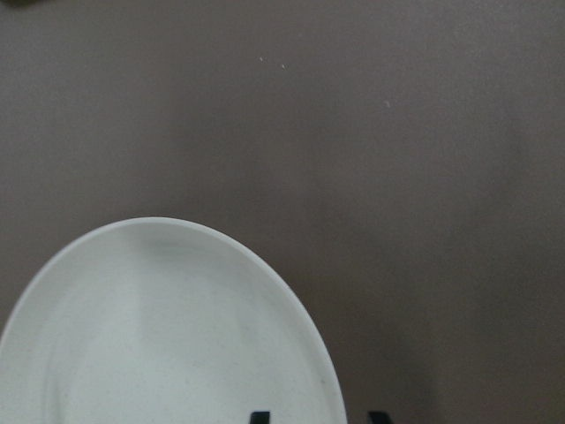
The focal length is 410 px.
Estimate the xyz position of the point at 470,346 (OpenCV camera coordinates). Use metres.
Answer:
(0.083, 0.060, 0.181)

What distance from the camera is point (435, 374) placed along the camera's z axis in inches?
7.21

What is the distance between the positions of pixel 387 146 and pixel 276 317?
0.101m

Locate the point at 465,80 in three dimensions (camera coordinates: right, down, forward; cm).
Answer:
(8.9, -6.4, 20.0)

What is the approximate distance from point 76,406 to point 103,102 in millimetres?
183

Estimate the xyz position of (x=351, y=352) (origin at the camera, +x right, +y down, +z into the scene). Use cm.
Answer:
(3.2, 6.7, 19.4)

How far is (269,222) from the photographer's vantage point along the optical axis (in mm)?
217

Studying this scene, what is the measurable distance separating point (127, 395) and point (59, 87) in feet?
0.667

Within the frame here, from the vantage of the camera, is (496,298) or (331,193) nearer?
(496,298)

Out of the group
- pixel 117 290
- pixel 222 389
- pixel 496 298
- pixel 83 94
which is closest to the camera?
pixel 496 298

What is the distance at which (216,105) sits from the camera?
0.238 metres

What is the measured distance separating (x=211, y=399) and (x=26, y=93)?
0.240m

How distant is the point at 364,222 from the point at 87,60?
21.3 centimetres

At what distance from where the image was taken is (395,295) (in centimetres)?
19.3

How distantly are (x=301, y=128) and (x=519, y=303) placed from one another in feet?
0.438

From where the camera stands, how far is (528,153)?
187 millimetres

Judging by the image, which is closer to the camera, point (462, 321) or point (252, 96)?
point (462, 321)

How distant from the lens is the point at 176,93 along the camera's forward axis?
248 mm

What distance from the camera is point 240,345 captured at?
8.06 inches

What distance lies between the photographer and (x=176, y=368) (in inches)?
8.47

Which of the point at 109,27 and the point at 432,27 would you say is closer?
the point at 432,27

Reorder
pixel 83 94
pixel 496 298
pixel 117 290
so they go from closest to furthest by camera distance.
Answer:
pixel 496 298 < pixel 117 290 < pixel 83 94

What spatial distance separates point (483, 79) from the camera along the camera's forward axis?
0.650ft
